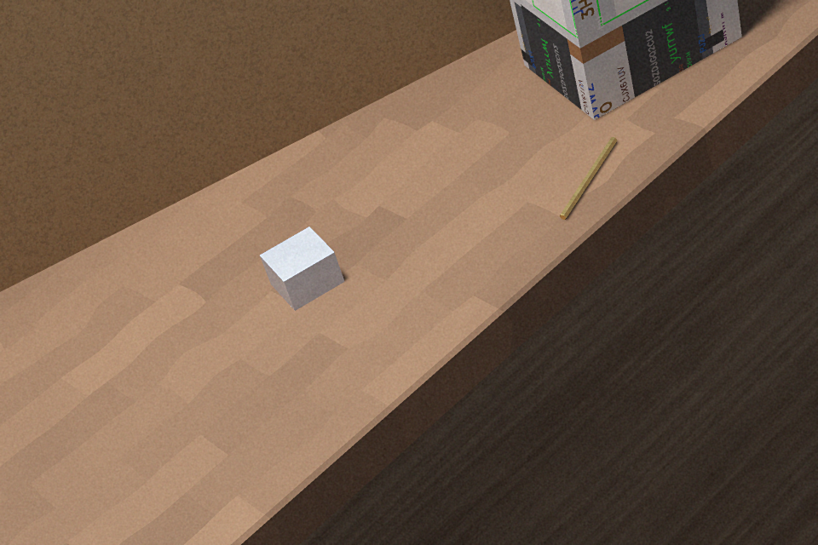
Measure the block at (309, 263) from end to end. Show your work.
True size: about 3.5 cm
Opposite edges: (272, 286), (332, 250)
Size in pixels = sqrt((332 - 272)^2 + (286 - 250)^2) = 70 px
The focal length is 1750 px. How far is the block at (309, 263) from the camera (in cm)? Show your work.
Depth = focal length * true size / size in pixels = 1750 * 3.5 / 70 = 87.5 cm
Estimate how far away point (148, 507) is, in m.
0.763
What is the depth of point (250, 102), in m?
0.905
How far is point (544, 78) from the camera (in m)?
0.918
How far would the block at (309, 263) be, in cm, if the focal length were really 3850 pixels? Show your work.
Depth = focal length * true size / size in pixels = 3850 * 3.5 / 70 = 192.5 cm
